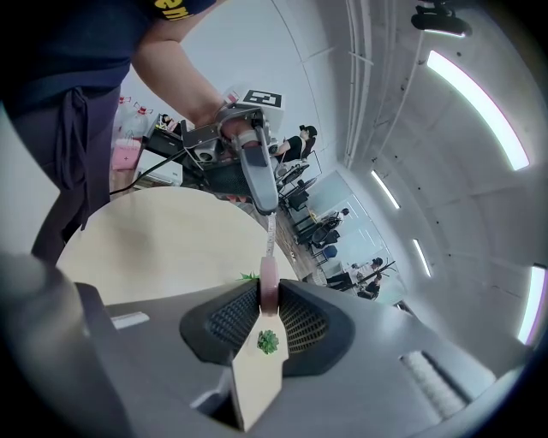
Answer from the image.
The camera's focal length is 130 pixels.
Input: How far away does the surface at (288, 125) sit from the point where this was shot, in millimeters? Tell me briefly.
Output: The camera sees the surface at (288, 125) at a depth of 2035 mm.
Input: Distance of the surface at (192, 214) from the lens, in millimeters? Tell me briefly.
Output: In this image, the depth of the surface at (192, 214) is roughly 416 mm.
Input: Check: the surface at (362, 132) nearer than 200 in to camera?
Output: yes
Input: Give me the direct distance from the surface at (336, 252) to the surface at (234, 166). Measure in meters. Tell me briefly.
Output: The 3D distance between the surface at (336, 252) and the surface at (234, 166) comes to 4.665 m.
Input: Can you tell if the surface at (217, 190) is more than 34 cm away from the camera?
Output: no
